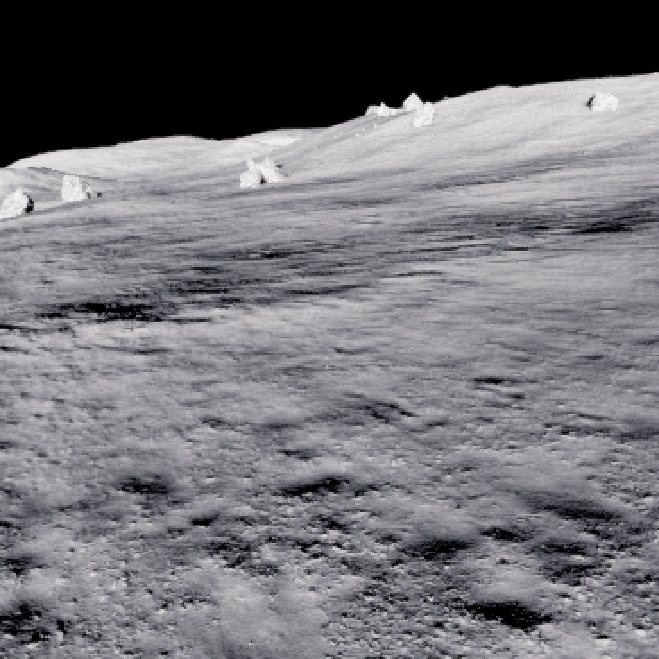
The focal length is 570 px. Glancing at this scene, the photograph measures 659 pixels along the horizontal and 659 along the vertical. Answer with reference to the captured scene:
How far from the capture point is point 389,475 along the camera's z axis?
818cm

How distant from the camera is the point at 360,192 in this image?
52.4 metres

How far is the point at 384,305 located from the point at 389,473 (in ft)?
29.9

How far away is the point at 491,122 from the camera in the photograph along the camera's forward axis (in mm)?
78419

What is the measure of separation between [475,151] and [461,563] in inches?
2689

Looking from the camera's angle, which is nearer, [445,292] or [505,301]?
[505,301]

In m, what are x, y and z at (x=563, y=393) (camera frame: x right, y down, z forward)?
(4.04, 1.11, 10.19)

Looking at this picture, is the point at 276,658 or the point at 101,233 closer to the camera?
the point at 276,658

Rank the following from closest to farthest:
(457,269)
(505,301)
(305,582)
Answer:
1. (305,582)
2. (505,301)
3. (457,269)

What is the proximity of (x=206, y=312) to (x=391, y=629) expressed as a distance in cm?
1401

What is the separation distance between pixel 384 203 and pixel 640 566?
3868 centimetres

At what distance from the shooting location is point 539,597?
5803 mm

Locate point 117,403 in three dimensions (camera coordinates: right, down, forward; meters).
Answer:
(-4.46, 1.56, 11.72)

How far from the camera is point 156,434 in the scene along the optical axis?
1016cm

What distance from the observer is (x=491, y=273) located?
19.3 meters

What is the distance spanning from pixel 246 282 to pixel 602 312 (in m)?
12.8

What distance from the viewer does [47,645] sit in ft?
18.6

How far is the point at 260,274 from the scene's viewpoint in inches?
920

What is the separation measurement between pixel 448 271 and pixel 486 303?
4466 mm

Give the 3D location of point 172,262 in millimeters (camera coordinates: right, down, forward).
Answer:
(-8099, -3434, 29113)

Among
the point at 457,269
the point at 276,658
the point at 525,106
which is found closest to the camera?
the point at 276,658

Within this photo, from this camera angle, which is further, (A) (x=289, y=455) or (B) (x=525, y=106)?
(B) (x=525, y=106)

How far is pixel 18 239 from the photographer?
48263 mm
